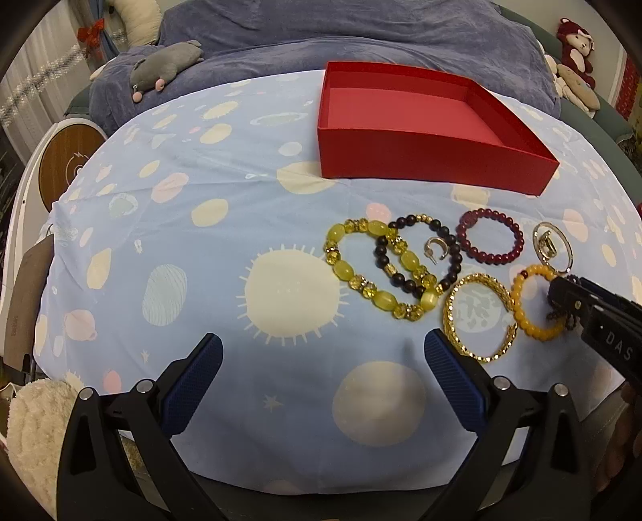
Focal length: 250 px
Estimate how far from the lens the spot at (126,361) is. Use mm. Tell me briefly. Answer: The camera is 126 mm from the spot at (126,361).
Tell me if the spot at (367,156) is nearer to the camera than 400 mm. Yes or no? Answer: Yes.
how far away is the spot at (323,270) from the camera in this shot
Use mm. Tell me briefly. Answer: About 158 mm.
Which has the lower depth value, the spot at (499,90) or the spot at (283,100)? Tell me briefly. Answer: Closer: the spot at (283,100)
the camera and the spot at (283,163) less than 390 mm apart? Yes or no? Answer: Yes.
